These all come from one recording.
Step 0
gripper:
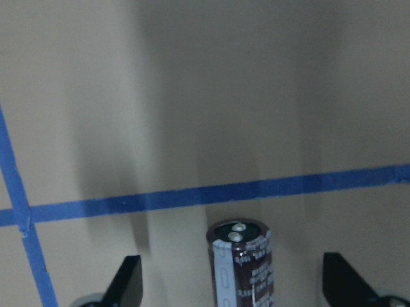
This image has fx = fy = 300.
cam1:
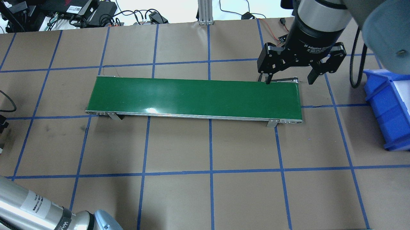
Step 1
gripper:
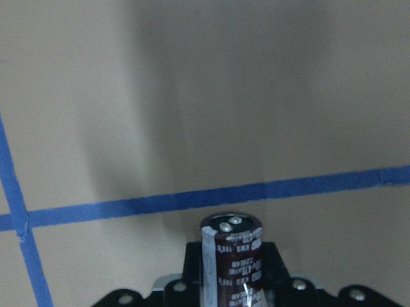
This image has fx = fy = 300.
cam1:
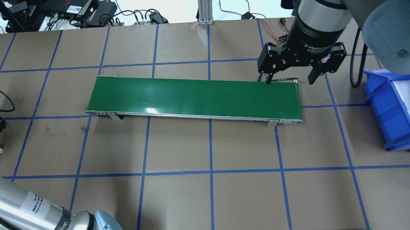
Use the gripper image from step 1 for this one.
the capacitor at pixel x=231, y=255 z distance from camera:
138 millimetres
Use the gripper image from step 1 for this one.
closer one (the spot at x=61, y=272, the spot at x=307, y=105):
the spot at x=307, y=105
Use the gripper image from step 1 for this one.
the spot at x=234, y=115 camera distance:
155 millimetres
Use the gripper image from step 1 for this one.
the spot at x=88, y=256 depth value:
177 millimetres
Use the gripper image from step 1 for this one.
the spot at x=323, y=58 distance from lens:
147 millimetres
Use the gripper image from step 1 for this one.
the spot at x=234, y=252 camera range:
138 millimetres
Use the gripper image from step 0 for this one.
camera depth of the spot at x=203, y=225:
171 millimetres
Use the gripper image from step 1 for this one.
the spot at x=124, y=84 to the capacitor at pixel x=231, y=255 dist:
102 millimetres
